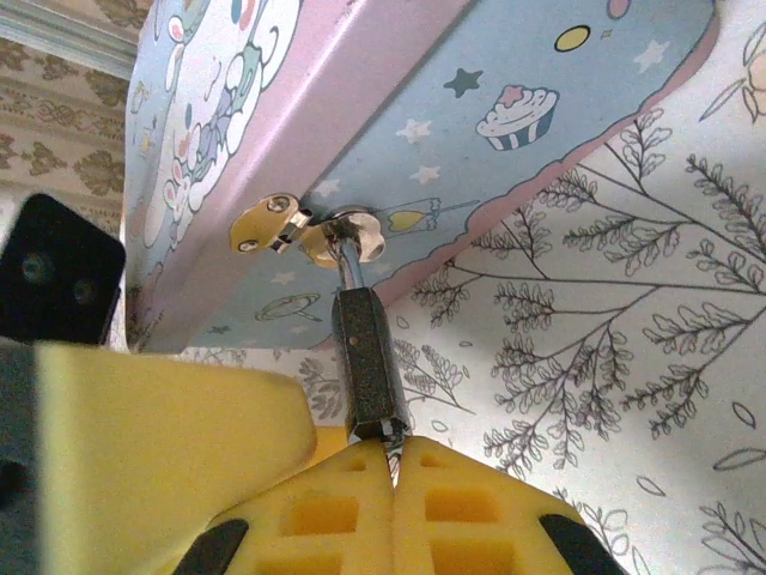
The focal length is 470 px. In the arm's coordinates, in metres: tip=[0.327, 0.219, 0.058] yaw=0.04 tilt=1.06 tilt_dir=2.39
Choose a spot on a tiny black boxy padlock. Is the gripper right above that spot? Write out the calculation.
Tiny black boxy padlock: at (363, 359)
Spot straight below the gripper: (392, 465)
Gap right in the picture: about 0.003 m
Gap up in the picture: about 0.020 m
Picture right, in the arm's axes = (cos(yaw), sin(yaw)) = (cos(0.04), sin(0.04)) = (0.999, 0.040)
Picture up, in the arm's axes = (-sin(yaw), cos(yaw)) = (-0.040, 0.999)
Move = gap right * picture right + gap up * picture up = 0.003 * (0.999, 0.040) + 0.020 * (-0.040, 0.999) = (0.002, 0.020) m
New position = tip + move = (0.327, 0.219) + (0.002, 0.020) = (0.329, 0.239) m
Distance to move = sqrt(0.002^2 + 0.020^2) = 0.02010 m
Lined up (within 0.02 m)? 0.02010 >= 0.02, so no
